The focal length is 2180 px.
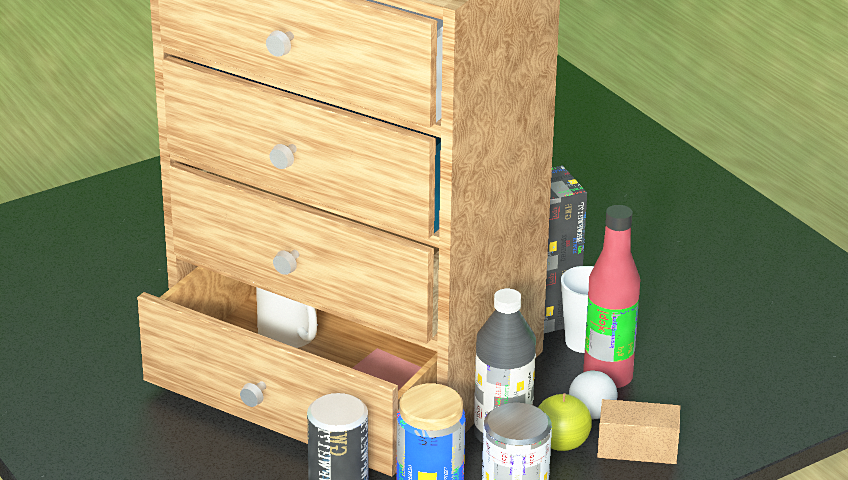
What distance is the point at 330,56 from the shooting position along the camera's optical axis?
2288 millimetres

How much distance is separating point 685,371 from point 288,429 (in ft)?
1.62

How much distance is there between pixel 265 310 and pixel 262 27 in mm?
430

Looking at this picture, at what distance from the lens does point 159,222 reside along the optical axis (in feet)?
9.52

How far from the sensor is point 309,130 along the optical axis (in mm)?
2353

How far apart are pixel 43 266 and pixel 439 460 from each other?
0.71 meters

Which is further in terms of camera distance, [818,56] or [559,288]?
[818,56]

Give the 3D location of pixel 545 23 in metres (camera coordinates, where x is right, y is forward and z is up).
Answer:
(0.133, 2.390, 0.237)

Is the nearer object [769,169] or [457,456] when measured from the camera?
[457,456]

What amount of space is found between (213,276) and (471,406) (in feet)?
1.18

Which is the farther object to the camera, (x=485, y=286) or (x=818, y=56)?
(x=818, y=56)

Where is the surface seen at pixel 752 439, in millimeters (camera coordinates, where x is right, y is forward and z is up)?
(380, 2523, -231)

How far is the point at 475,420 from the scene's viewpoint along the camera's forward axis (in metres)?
2.51

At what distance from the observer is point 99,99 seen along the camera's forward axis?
451.3 centimetres

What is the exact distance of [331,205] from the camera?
7.838 feet

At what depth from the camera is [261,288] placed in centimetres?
252.7

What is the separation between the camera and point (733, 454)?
8.201 feet
